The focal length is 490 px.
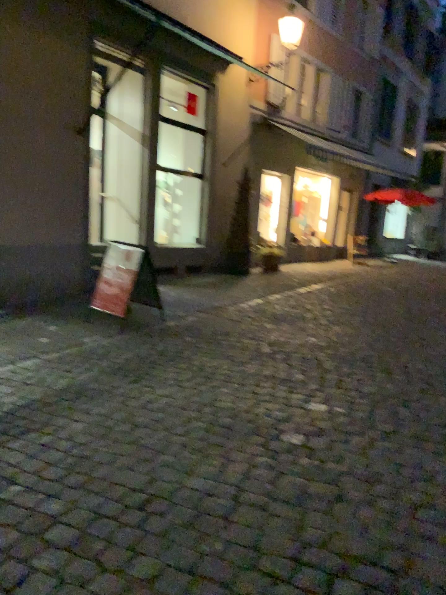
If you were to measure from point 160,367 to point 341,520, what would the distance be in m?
2.53

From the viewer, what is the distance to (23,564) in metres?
1.93

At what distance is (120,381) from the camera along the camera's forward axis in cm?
408

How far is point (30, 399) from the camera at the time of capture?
3703 millimetres

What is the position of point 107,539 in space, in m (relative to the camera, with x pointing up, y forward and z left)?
(-1.05, 2.09, 0.49)

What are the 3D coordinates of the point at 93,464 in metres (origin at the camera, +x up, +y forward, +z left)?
(-0.96, 2.72, 0.71)

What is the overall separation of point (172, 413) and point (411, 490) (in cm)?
162

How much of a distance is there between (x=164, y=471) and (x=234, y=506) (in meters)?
0.49

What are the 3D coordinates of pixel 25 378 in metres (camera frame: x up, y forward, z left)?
(-0.74, 4.15, 1.65)

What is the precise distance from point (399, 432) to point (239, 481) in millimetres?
1158

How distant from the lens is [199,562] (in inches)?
76.1

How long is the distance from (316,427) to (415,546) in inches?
46.9

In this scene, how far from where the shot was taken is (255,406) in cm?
353

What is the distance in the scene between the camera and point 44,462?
2762 mm

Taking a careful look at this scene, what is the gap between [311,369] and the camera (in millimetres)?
4352

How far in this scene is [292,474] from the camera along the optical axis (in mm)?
2584

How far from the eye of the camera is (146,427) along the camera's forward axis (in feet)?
10.4
